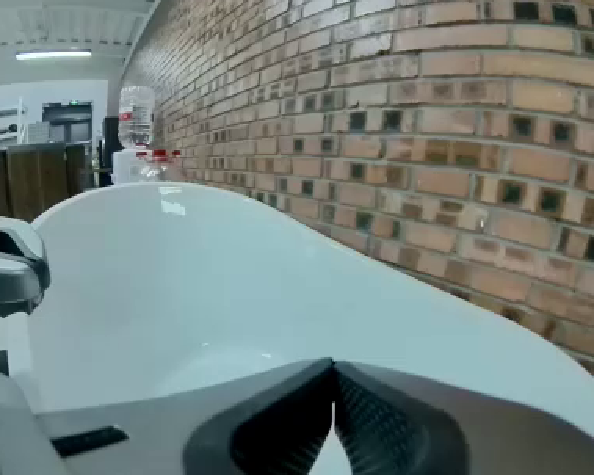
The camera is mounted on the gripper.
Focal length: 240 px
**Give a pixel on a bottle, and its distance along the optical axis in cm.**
[137, 113], 141 cm

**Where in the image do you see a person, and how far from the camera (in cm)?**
I don't see a person.

